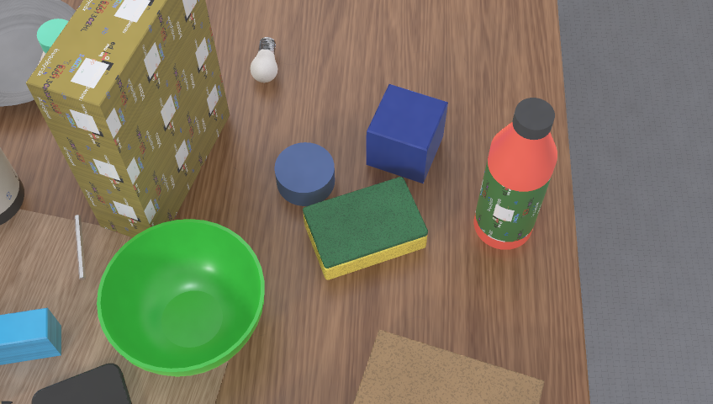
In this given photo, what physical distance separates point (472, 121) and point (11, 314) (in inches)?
17.97

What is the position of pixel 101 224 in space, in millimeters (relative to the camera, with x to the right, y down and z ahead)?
(-232, 20, 808)

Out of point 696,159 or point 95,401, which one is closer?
point 95,401

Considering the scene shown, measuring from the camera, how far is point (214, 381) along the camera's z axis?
2.428ft

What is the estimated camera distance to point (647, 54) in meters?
1.83

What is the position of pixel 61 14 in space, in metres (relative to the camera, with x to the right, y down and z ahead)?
(-0.306, -0.194, 0.923)

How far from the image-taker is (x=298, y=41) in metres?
0.93

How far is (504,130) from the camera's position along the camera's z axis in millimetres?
700

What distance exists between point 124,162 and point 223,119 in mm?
192

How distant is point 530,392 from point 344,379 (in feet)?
0.50

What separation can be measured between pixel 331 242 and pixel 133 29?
0.811ft

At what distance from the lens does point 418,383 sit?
713mm

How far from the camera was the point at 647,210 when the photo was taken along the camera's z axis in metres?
1.65

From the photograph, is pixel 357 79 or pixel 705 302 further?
pixel 705 302

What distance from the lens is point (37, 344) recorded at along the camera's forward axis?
724 mm

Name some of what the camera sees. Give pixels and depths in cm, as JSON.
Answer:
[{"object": "sponge", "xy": [365, 227], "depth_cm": 78.1}, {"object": "box", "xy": [134, 105], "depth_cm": 67.0}]

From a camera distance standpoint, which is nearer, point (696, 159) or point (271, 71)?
point (271, 71)

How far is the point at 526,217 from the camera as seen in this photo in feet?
2.48
